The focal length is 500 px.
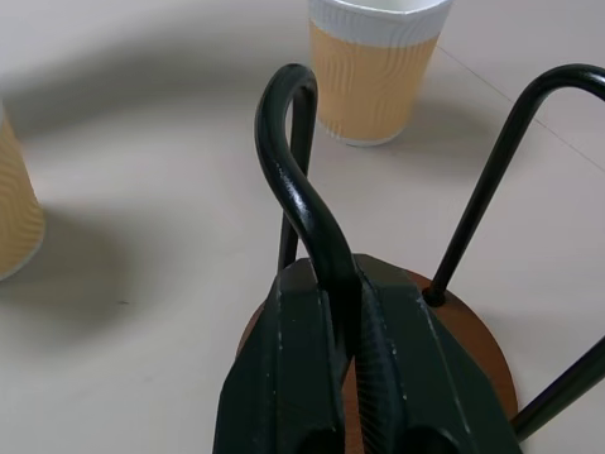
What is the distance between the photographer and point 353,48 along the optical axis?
235 millimetres

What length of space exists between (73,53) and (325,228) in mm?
310

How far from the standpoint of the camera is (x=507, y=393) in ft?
0.630

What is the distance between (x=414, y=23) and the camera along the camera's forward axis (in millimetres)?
222

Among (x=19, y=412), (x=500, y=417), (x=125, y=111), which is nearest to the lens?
(x=500, y=417)

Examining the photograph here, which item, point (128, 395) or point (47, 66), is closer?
point (128, 395)

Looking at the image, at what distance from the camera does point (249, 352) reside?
0.229ft

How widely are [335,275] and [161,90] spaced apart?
26.0 cm

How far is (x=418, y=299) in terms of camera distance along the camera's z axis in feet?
0.250

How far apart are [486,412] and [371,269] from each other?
2.9 cm

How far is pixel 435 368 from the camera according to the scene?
0.216 feet

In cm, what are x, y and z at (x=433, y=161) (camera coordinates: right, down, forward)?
(7.3, -3.7, 28.4)

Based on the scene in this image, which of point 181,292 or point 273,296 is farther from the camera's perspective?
point 181,292

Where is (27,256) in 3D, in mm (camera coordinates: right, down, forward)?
(-126, 13, 221)

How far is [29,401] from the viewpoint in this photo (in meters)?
0.190

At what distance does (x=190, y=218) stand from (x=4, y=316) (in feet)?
0.306

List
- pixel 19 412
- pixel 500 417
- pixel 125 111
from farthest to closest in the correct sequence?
pixel 125 111 → pixel 19 412 → pixel 500 417

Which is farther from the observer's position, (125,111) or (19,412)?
(125,111)

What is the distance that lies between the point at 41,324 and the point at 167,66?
0.186 metres

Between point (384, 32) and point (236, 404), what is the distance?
0.201 meters

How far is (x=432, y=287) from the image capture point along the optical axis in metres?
0.208

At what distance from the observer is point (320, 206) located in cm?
8.6

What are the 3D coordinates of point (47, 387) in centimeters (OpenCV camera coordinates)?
(-10.2, 6.4, 19.4)
